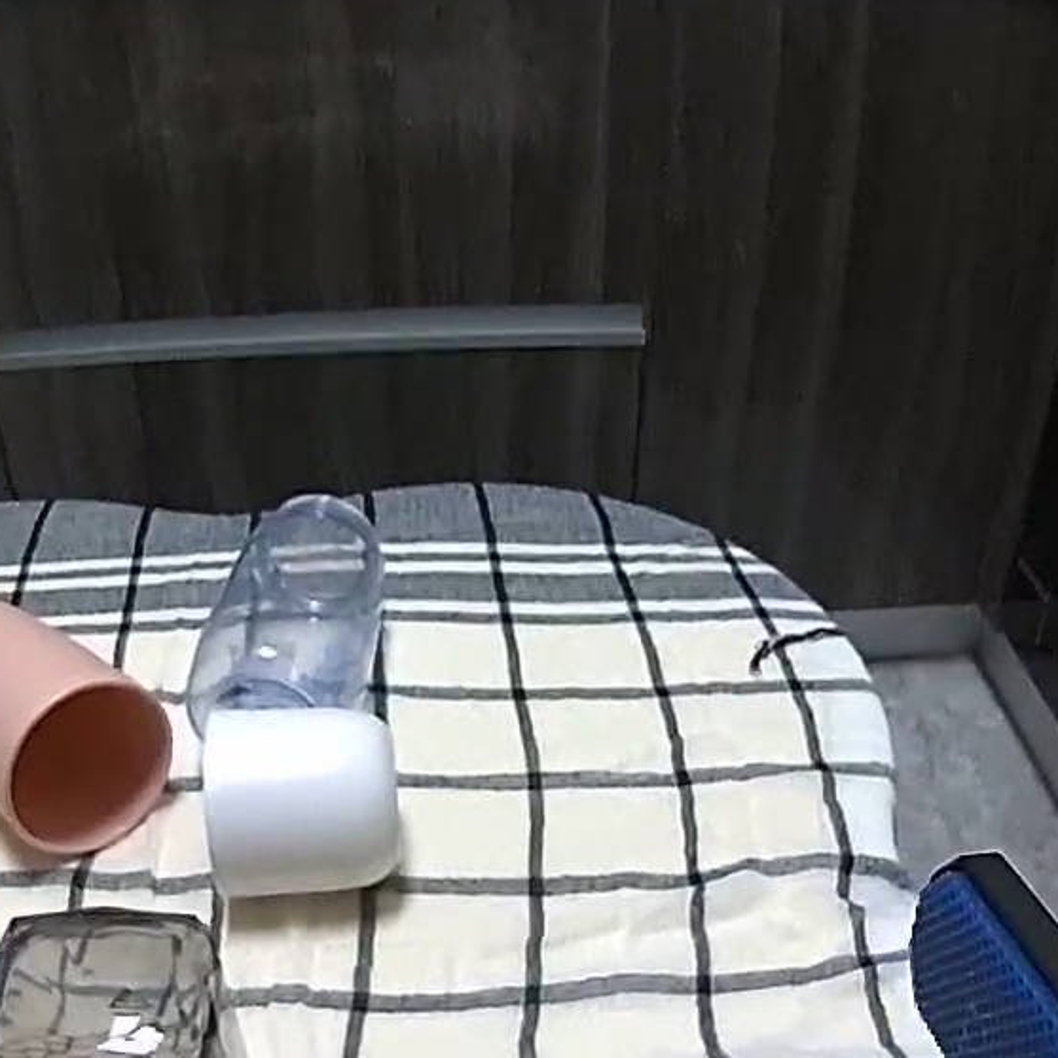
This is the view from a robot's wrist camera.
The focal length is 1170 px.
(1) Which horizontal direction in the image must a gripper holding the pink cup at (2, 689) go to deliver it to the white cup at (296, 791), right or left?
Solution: Right
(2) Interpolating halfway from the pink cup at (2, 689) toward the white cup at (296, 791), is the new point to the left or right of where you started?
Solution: Right
